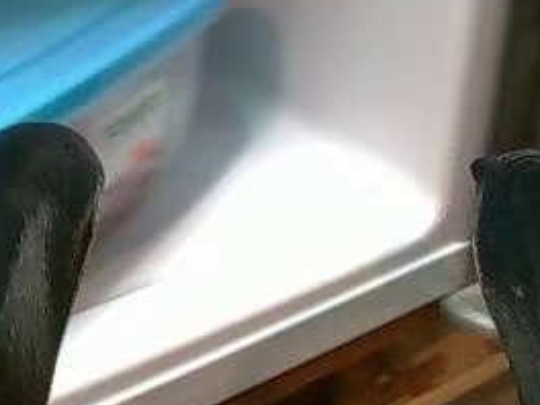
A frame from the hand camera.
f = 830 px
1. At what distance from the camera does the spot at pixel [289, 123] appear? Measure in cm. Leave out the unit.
34.5
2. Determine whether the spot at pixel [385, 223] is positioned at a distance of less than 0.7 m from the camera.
Yep.
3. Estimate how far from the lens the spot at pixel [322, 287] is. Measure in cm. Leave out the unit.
28.0
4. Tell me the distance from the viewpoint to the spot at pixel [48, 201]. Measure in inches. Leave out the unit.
3.2
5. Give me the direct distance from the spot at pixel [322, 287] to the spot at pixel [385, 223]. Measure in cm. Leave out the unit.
3.7
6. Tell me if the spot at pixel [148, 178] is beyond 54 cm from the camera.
Nope.
